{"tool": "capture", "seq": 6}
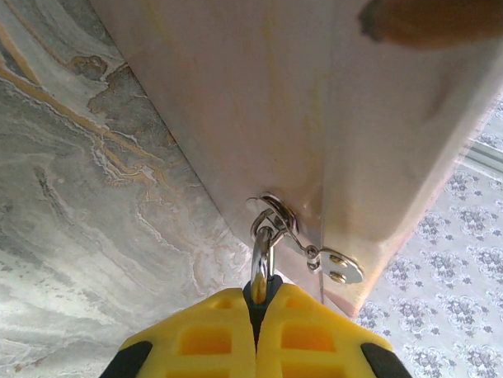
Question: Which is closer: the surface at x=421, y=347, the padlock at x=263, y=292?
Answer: padlock at x=263, y=292

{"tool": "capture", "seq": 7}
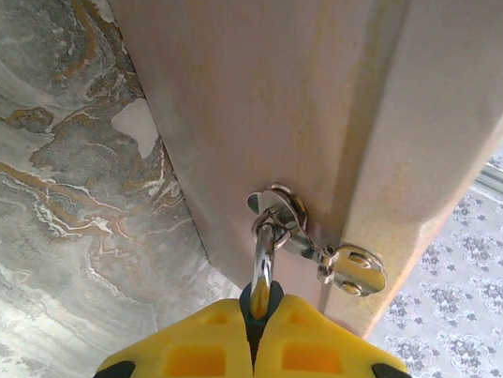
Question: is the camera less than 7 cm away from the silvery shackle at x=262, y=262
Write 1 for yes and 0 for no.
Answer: 0

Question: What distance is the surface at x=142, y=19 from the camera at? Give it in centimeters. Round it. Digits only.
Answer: 8

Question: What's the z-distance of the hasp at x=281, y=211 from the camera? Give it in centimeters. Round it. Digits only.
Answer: 10

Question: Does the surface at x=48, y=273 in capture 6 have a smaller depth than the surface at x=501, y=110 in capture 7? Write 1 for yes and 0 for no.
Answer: 0

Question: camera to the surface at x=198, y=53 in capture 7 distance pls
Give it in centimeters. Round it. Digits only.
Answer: 8

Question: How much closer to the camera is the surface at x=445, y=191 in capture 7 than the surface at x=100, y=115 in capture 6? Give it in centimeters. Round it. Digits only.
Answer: 3

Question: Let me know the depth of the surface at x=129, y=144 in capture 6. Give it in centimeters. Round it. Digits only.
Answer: 11

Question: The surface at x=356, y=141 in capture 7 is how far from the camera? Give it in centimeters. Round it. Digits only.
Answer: 7

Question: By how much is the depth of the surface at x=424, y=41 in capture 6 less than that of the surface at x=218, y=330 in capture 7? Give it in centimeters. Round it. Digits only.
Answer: 3

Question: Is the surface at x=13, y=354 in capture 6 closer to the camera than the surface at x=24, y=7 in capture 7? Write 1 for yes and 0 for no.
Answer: 0

